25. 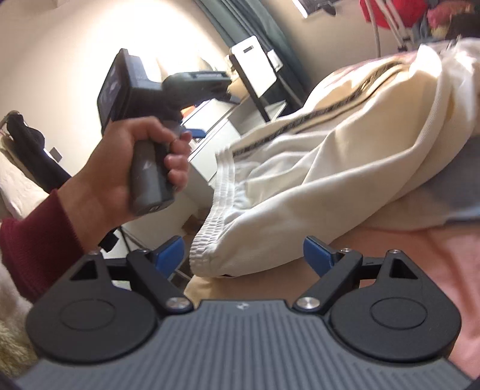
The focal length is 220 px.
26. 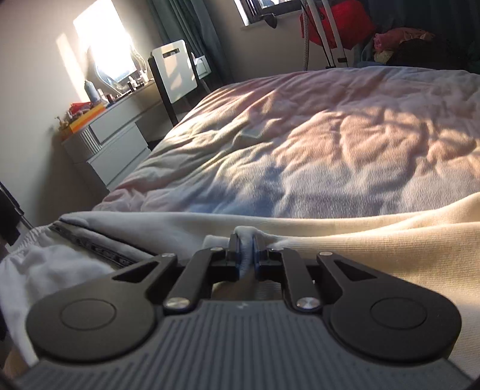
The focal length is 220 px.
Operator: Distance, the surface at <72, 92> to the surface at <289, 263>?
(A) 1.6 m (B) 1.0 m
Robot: A
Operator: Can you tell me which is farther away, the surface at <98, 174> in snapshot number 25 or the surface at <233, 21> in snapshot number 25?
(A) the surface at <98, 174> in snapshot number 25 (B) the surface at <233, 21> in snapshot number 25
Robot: B
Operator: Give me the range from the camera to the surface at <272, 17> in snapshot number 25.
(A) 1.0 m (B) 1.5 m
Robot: B
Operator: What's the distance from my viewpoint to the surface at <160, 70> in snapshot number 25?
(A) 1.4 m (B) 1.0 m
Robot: A
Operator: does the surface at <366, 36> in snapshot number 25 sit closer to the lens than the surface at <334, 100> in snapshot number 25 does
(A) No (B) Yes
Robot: A
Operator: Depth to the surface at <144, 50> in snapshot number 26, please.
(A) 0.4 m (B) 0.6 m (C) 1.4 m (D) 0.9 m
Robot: C
